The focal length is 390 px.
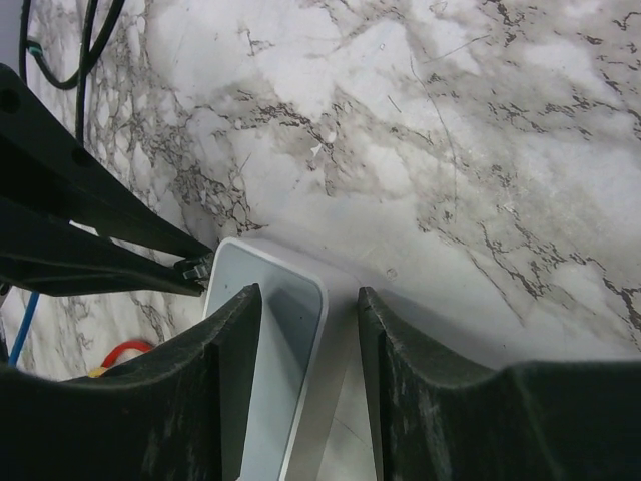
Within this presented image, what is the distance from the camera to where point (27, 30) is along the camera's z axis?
0.494 m

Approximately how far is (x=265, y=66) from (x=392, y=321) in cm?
15.2

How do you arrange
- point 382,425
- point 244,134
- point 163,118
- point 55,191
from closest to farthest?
point 382,425
point 55,191
point 244,134
point 163,118

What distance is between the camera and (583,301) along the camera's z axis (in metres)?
0.108

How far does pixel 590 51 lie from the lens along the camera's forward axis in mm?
110

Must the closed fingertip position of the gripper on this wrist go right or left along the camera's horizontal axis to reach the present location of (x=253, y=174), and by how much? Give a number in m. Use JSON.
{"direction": "left", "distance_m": 0.030}

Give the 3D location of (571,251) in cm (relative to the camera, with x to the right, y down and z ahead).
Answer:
(7.0, 0.2, 11.0)

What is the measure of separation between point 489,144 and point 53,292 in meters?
0.207

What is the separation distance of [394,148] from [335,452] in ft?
0.406

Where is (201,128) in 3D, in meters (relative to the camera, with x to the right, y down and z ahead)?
(-0.072, -0.068, 0.232)

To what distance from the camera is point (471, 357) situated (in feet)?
0.416

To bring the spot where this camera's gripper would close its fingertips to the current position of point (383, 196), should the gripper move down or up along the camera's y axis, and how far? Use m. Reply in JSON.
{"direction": "up", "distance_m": 0.037}

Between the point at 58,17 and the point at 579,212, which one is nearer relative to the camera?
the point at 579,212

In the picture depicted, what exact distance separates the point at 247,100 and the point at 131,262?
0.100 meters

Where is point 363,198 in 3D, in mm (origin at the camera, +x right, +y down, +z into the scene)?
(16, -18, 157)

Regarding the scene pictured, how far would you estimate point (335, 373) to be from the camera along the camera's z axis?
0.496 ft

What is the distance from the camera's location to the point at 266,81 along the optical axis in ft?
0.644

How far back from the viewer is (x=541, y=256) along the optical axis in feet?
0.378

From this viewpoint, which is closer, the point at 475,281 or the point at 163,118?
the point at 475,281

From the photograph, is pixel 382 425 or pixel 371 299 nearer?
pixel 382 425

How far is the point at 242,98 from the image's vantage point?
0.683 feet

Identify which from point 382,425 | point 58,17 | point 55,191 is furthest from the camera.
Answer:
point 58,17

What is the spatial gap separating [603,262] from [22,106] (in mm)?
192

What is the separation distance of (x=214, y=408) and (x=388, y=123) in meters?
0.115

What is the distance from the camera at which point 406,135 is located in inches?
5.73

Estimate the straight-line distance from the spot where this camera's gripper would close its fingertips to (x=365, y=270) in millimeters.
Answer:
24

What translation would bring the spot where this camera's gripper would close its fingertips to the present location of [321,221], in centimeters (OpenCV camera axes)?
(0.5, -2.9, 2.1)
